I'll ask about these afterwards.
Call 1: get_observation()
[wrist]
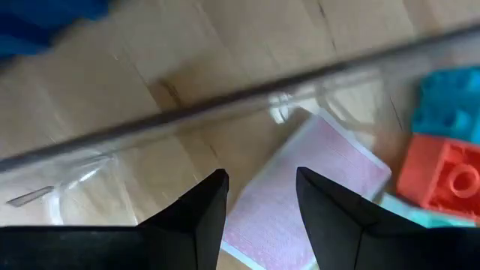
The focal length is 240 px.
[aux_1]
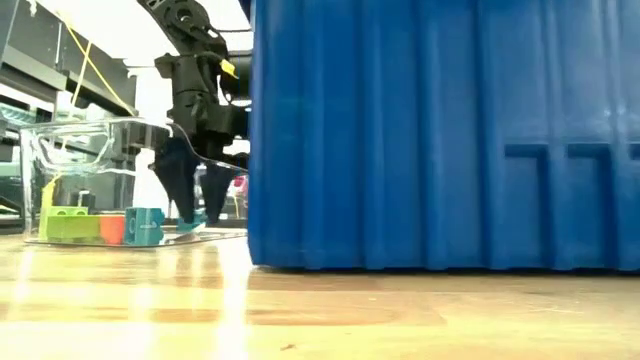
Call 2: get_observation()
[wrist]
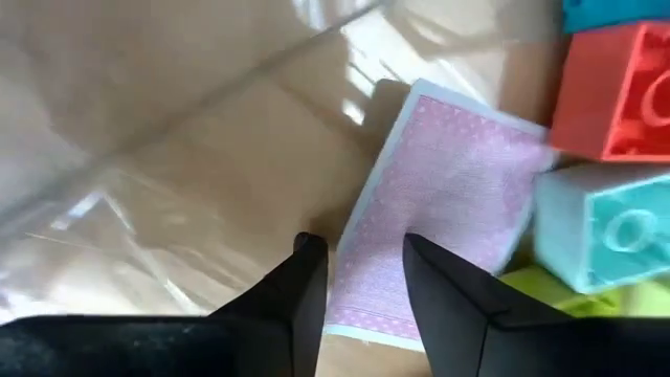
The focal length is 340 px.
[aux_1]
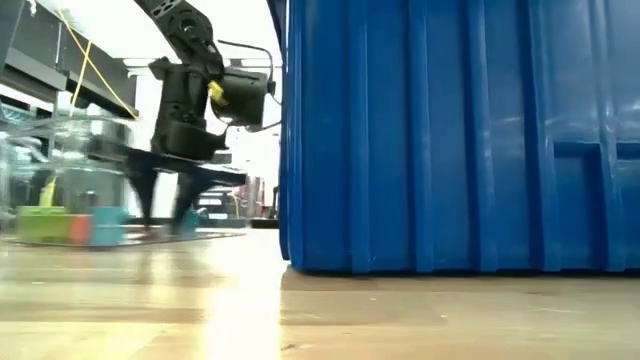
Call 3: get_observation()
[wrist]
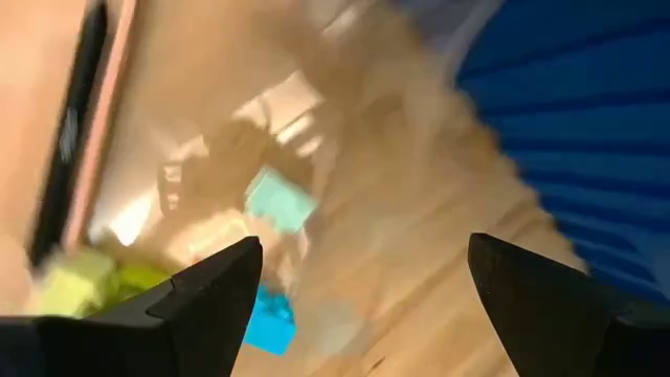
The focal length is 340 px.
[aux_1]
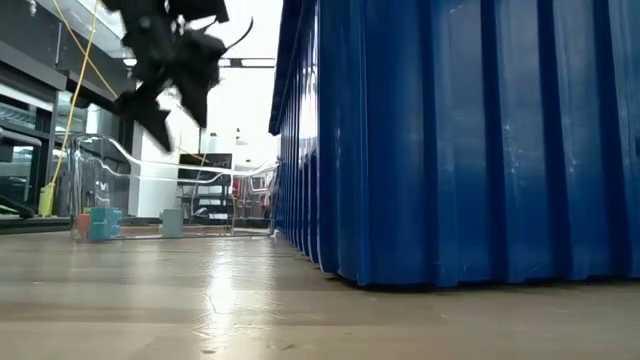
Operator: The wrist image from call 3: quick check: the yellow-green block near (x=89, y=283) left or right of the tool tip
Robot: left
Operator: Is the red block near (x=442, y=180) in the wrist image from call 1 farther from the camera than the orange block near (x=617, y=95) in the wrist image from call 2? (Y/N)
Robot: Y.
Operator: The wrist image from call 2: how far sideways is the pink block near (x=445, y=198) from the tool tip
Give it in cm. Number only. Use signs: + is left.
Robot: -2.5
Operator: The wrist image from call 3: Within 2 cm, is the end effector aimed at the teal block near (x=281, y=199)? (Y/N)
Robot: N.
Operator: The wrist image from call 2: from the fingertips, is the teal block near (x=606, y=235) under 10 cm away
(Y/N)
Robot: Y.
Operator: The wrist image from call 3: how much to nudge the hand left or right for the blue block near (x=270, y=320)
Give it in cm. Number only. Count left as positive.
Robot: 5.1
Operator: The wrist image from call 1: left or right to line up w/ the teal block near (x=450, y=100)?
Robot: right
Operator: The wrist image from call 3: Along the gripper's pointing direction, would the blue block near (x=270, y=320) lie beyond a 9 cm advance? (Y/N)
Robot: N.
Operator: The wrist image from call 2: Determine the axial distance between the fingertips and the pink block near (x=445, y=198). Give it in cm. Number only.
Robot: 0.5
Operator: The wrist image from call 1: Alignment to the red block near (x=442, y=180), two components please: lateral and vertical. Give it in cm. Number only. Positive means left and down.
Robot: [-8.7, 0.4]
